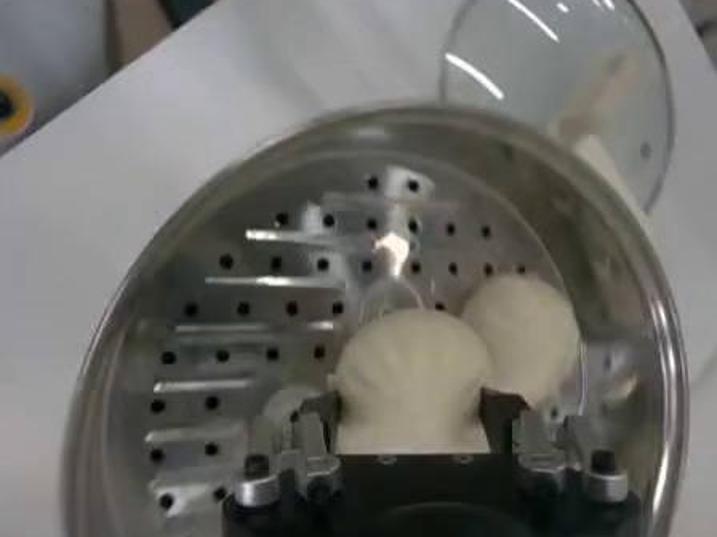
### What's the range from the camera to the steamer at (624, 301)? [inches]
11.4 inches

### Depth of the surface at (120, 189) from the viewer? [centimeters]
38.6 centimeters

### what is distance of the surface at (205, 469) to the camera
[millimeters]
258 millimeters

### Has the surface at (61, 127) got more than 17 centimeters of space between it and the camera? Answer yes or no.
yes

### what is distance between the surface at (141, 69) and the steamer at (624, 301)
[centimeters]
36.3 centimeters

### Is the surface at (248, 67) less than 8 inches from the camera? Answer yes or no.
no

